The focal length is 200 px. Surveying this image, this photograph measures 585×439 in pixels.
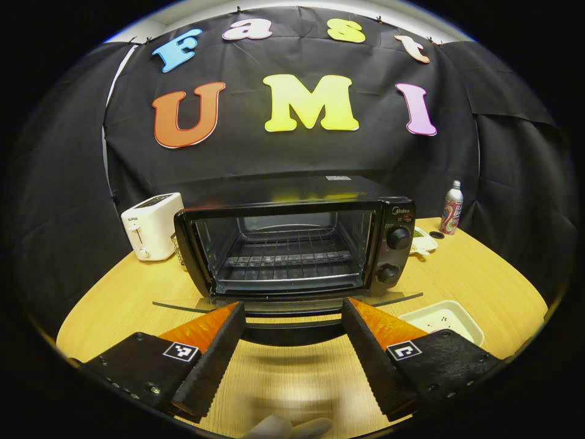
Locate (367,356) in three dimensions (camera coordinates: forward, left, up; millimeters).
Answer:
(74, -40, -83)

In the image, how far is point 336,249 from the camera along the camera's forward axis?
1.177ft

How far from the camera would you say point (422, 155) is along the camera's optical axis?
60.8 centimetres

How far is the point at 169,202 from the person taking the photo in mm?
456

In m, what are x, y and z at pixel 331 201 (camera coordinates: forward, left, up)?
(0.221, -0.045, 0.024)

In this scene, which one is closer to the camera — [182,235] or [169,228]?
[182,235]

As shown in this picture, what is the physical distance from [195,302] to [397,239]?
0.344m

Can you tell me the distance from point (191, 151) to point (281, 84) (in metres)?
0.405

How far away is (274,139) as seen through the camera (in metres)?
0.582

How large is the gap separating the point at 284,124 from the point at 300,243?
448 mm

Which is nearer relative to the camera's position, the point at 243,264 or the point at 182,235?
the point at 182,235

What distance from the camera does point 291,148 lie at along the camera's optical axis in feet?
1.950

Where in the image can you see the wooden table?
[469, 274]

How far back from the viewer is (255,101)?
0.532 metres

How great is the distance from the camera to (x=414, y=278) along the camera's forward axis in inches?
12.01

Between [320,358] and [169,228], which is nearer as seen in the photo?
[320,358]

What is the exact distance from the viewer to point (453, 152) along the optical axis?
58.4 cm

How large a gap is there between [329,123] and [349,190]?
44.5cm
